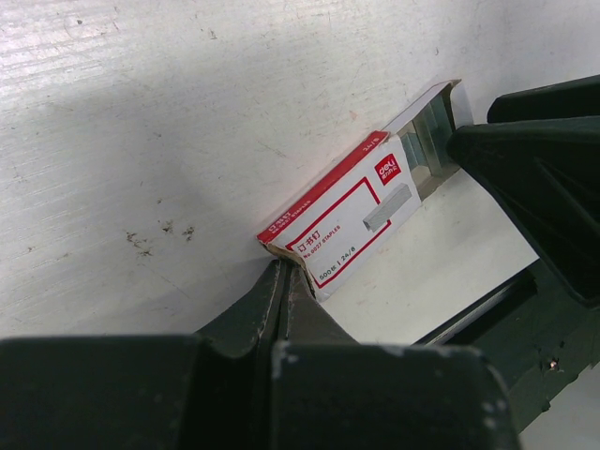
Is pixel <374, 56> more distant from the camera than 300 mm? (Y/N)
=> N.
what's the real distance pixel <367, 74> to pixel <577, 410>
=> 395 mm.
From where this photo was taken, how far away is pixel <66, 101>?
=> 103 mm.
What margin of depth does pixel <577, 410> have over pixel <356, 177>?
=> 207 mm.
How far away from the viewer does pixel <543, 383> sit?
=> 298 mm.
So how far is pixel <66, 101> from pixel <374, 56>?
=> 110 mm.
